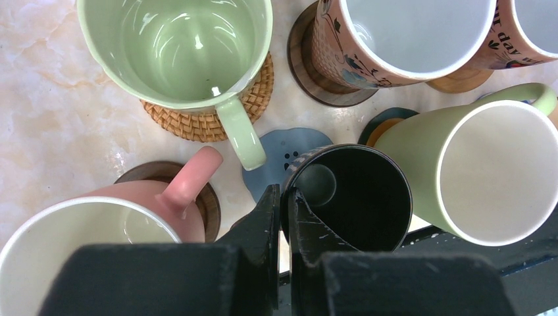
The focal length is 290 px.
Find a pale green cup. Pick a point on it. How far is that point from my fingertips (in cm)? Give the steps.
Where the fingertips would meet: at (283, 195), depth: about 14.9 cm
Pale green cup: at (473, 151), depth: about 19.9 cm
Forward = object depth - fingertip depth = 19.9 - 14.9 = 5.0 cm
Right of the fingertips: about 13.4 cm
Down from the fingertips: about -2.4 cm
Distance = sqrt(forward^2 + right^2 + down^2) = sqrt(5.0^2 + 13.4^2 + (-2.4)^2) = 14.5 cm
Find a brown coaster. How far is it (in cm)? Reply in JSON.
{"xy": [157, 170], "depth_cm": 22.1}
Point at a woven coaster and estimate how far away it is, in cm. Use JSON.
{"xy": [198, 128], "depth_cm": 22.1}
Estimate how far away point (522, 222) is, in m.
0.164
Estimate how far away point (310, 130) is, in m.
0.241
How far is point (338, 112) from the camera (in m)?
0.244
